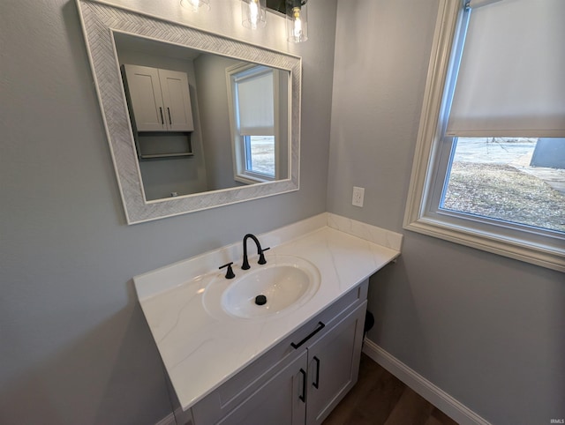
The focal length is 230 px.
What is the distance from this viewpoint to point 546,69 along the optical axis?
83 cm

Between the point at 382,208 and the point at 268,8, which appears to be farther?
the point at 382,208

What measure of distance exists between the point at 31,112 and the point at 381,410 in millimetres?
2050

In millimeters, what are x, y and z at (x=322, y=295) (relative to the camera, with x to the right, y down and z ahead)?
(168, 348, 970)

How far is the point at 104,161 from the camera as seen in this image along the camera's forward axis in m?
0.81

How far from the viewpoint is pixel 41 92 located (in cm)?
68

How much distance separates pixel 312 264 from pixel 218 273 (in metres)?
0.47

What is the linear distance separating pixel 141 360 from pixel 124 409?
0.81ft

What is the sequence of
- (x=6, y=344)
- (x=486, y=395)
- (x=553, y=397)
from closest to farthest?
(x=6, y=344), (x=553, y=397), (x=486, y=395)

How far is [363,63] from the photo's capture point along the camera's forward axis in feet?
4.17

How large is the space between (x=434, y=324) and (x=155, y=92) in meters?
1.75

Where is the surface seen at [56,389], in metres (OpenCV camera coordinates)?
(-0.86, 0.67, 0.88)

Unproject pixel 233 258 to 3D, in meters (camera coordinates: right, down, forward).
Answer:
(-0.26, 0.24, 1.22)

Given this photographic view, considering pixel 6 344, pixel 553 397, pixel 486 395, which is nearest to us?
pixel 6 344

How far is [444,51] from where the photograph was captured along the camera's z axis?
100cm

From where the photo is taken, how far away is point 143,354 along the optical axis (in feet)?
3.47

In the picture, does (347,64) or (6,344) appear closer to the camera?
(6,344)

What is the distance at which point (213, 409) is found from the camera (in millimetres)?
688

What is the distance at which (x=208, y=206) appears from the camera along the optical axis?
3.53 ft

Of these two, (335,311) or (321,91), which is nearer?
(335,311)

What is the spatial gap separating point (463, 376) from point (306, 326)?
39.7 inches

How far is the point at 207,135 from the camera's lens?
105 centimetres

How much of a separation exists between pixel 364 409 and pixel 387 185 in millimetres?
1301
